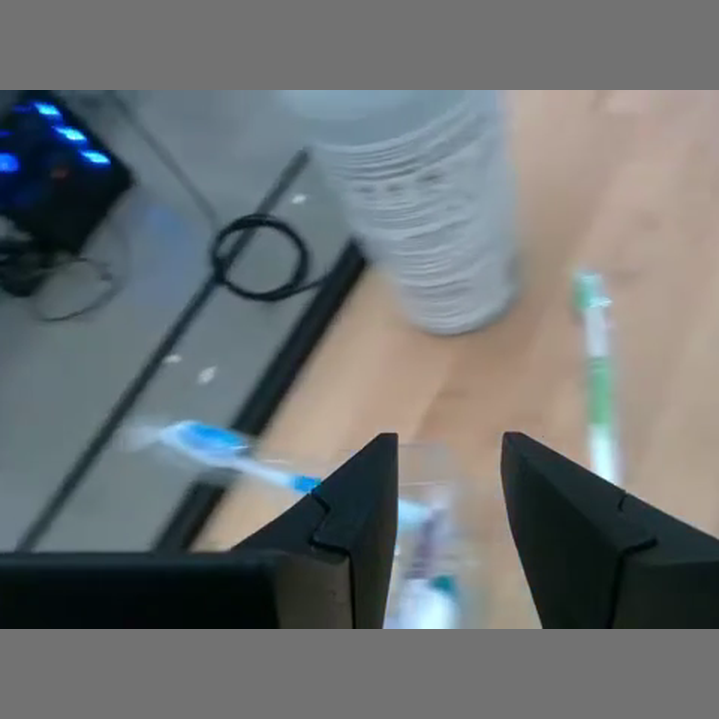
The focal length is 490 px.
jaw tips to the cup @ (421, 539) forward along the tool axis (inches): 6.2
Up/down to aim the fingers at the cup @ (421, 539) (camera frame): down
